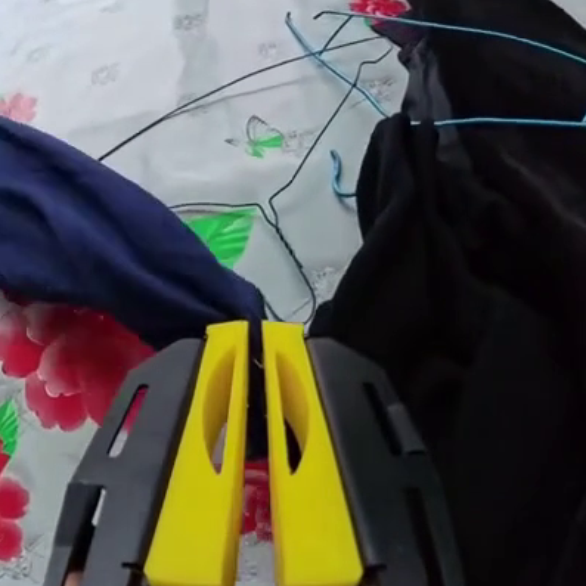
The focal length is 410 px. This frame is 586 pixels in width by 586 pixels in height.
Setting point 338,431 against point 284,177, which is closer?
point 338,431

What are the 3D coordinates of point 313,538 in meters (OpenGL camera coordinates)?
(0.004, -0.041, -0.062)

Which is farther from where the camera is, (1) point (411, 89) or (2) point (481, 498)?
(1) point (411, 89)

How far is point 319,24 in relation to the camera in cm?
42.6

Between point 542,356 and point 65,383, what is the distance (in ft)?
1.075

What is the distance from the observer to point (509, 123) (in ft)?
0.969

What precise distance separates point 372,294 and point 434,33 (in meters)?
0.305

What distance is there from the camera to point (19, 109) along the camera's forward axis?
0.361 meters

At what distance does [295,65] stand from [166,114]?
14.4cm

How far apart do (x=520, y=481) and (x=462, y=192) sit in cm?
18.4

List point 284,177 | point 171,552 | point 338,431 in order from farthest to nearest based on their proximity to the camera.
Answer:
point 284,177 → point 338,431 → point 171,552

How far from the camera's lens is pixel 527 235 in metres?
0.235

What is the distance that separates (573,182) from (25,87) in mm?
526

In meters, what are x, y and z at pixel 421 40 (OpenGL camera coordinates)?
(0.139, 0.263, -0.385)

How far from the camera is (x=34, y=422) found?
27.0cm

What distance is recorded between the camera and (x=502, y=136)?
0.293 m

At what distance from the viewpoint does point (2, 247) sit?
0.287 m

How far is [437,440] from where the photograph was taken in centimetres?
20.5

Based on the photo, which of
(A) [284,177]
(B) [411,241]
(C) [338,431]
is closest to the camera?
(C) [338,431]

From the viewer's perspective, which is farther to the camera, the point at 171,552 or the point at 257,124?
the point at 257,124

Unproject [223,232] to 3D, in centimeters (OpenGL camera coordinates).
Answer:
(-5.6, 5.0, -33.2)

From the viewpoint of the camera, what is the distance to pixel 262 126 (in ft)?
1.213

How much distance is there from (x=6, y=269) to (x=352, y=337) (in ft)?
0.899
